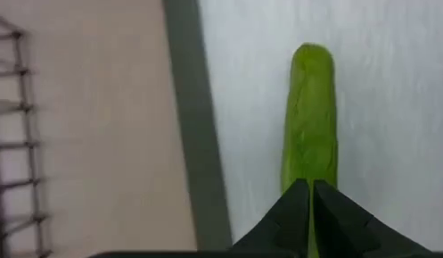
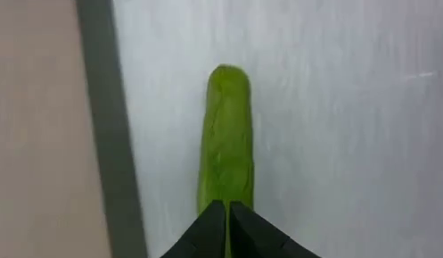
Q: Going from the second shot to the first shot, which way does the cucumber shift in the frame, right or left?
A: right
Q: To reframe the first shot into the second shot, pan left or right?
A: right
